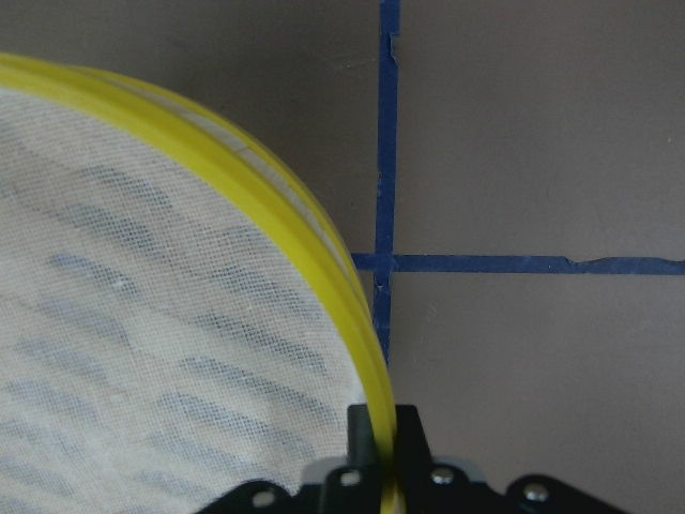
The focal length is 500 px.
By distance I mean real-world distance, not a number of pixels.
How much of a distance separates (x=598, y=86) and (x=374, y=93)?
114 mm

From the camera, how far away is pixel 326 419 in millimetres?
166

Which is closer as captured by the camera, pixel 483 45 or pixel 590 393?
pixel 483 45

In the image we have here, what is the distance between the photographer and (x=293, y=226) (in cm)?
12.2

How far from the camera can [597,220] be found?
0.883 ft

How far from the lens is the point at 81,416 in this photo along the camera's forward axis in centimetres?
16.7

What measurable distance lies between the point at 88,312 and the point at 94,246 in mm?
22

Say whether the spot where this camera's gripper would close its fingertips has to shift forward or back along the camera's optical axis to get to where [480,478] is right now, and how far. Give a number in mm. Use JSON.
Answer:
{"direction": "back", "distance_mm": 44}

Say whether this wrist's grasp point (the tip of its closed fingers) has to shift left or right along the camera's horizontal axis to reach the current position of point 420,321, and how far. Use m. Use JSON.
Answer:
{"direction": "right", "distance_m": 0.032}

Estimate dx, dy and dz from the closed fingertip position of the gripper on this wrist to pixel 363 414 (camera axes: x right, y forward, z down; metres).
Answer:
(-0.006, -0.009, -0.010)

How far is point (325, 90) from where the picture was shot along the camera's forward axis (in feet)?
0.84

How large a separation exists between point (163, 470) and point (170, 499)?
0.039ft

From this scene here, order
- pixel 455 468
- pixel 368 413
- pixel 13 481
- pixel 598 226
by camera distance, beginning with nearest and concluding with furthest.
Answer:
pixel 455 468, pixel 368 413, pixel 13 481, pixel 598 226

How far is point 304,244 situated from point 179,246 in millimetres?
52

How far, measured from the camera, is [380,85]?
25.4 centimetres

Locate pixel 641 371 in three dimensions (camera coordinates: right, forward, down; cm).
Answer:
(17.4, 29.2, 6.7)

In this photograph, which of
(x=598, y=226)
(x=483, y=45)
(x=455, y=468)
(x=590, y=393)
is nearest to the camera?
(x=455, y=468)

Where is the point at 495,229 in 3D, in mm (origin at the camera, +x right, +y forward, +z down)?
(82, 272, -15)

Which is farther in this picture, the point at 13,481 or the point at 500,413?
the point at 500,413

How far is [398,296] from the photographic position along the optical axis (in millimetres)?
283

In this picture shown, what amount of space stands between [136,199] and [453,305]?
0.620ft

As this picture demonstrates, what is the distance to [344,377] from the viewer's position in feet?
0.52

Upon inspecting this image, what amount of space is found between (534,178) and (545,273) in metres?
0.05

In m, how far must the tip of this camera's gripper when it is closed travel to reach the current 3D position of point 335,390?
0.02

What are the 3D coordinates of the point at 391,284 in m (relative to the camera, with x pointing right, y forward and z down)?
(0.026, 0.281, 0.015)

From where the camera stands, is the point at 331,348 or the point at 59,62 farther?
the point at 59,62

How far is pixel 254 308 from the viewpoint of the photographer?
0.16m
